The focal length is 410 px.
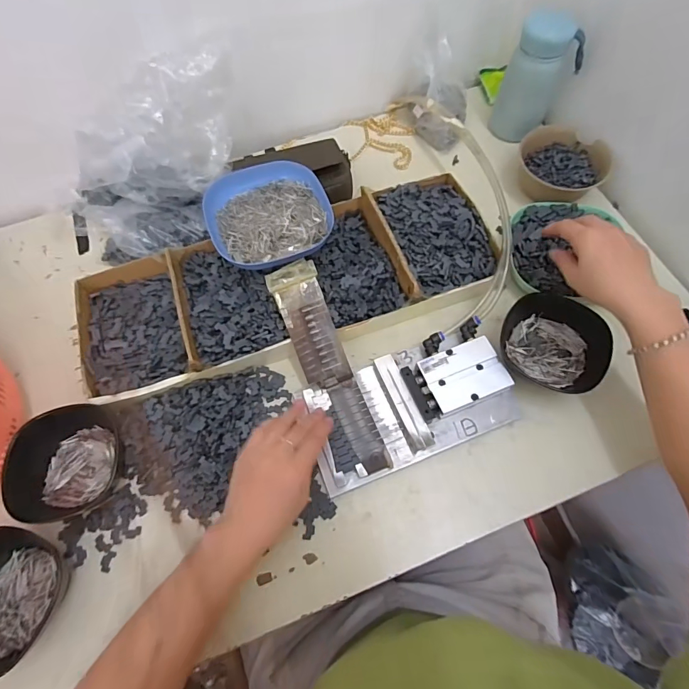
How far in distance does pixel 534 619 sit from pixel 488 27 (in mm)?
822

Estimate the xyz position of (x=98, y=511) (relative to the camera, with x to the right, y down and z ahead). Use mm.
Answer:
(-249, 168, 417)

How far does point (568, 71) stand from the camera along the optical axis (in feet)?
1.790

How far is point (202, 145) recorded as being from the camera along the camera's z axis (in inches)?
21.40

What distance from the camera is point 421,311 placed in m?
0.493

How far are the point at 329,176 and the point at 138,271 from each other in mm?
270

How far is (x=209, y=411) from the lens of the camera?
442 millimetres

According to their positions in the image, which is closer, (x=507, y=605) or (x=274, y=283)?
(x=274, y=283)

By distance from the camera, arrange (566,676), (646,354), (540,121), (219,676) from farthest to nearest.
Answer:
(219,676)
(540,121)
(646,354)
(566,676)

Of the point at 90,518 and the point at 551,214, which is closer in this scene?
the point at 90,518

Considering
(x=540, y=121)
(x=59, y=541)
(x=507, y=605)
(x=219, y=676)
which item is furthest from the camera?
(x=219, y=676)

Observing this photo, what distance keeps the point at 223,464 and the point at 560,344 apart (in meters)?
0.389

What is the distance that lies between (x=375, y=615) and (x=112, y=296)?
1.609 feet

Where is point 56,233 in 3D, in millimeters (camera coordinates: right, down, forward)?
(-397, -152, 569)

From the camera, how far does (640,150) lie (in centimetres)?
49.4

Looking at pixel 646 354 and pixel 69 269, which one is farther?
pixel 69 269

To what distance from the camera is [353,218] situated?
538mm

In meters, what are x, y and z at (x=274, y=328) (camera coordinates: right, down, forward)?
(-0.077, -0.018, 0.456)

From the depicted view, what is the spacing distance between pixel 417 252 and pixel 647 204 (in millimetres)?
285

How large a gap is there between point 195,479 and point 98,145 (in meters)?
0.414

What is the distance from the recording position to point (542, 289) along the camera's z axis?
48.9 centimetres

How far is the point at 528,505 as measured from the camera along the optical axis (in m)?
0.409

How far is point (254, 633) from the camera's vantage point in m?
0.373
